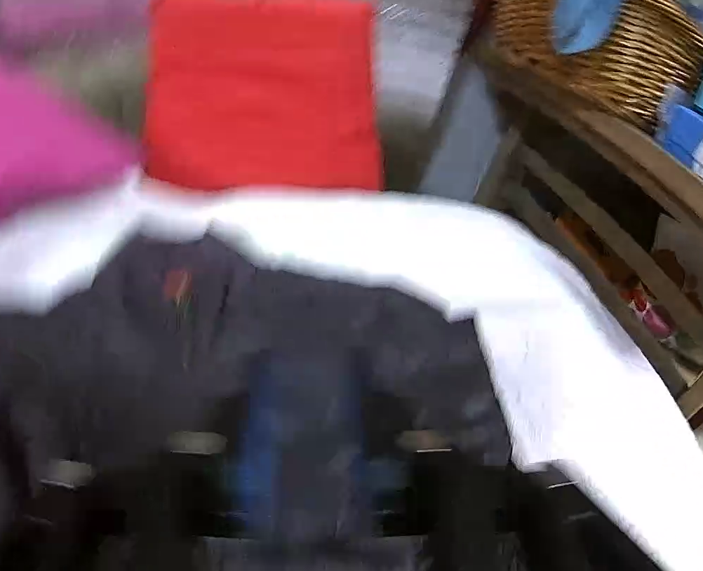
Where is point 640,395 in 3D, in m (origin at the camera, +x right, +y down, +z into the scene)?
(0.342, 0.135, 0.411)

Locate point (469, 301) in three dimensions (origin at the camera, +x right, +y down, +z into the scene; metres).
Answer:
(0.126, 0.018, 0.451)

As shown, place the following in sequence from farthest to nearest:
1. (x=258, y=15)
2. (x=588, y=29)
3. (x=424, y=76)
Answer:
(x=424, y=76) → (x=258, y=15) → (x=588, y=29)

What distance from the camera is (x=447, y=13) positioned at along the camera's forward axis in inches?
30.70

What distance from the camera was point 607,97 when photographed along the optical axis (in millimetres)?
497

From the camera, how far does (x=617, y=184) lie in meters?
0.739

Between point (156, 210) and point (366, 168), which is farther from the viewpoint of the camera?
point (366, 168)

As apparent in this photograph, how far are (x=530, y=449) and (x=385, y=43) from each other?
814 millimetres

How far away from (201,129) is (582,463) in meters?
0.664

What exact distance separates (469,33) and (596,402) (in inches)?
31.28

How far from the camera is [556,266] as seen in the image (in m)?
0.556

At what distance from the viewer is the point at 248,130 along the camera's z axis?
62.6 cm

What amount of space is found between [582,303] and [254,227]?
1.391ft

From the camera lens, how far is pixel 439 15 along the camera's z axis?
2.566 feet

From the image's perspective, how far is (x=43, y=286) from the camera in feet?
1.131

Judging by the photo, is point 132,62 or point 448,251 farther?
point 132,62

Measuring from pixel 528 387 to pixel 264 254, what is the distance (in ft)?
0.967

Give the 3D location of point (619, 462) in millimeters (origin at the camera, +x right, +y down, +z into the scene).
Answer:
(264, 176, 335)

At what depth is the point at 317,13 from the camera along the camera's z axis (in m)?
0.603

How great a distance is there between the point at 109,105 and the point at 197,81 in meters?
0.289

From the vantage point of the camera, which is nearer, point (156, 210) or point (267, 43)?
point (156, 210)

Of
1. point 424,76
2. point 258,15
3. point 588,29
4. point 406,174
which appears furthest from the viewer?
point 406,174

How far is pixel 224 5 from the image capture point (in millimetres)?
576
